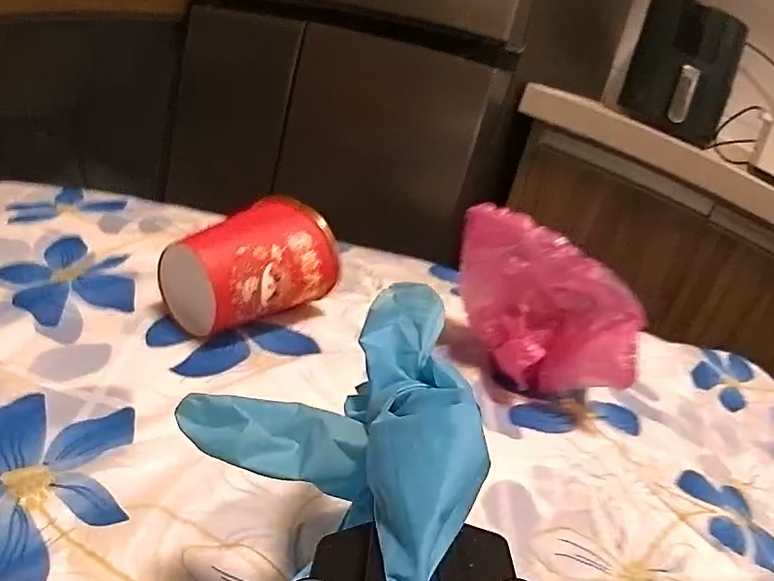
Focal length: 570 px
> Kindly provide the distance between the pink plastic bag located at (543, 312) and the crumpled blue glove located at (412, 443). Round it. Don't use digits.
twenty-three centimetres
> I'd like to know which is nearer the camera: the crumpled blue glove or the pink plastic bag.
the crumpled blue glove
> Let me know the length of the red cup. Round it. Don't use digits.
ten centimetres
